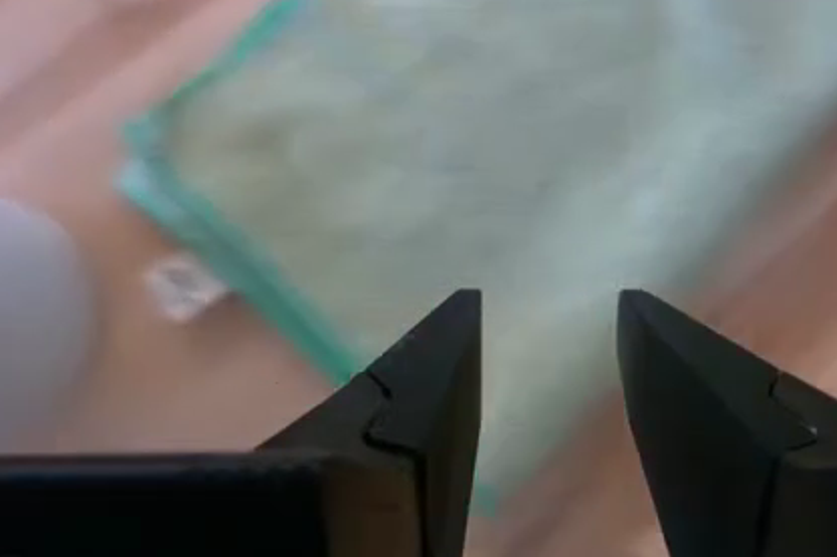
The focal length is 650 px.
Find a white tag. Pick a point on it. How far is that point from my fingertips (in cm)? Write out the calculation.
Where the fingertips would meet: pixel (560, 322), depth ≈ 11.0 cm
White tag: pixel (188, 290), depth ≈ 24.0 cm
Forward = object depth − fingertip depth = 24.0 − 11.0 = 13.0 cm
Right of the fingertips ≈ -12.5 cm
Down from the fingertips ≈ 1.1 cm
Total distance = √(forward² + right² + down²) = √(13.0² + (-12.5)² + 1.1²) = 18.1 cm
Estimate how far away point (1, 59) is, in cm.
25.5
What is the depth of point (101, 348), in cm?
23.5
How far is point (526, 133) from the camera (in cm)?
25.5
